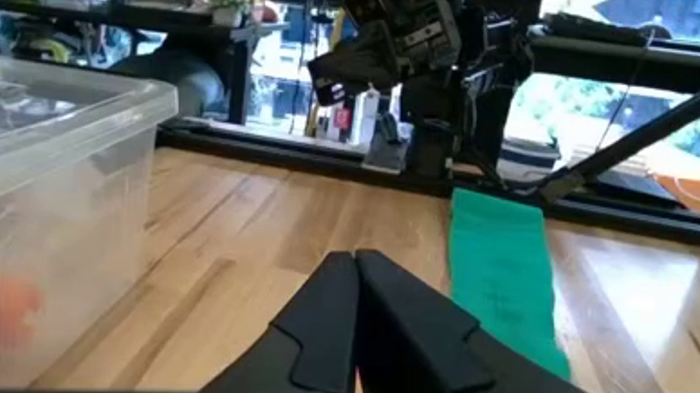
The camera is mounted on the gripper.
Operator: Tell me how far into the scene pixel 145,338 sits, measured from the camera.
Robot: 402 millimeters.
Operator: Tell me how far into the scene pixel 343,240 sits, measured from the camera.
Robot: 608 millimeters.
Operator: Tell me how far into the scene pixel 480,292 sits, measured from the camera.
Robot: 538 millimeters.
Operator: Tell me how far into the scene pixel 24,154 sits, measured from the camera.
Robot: 260 millimeters.
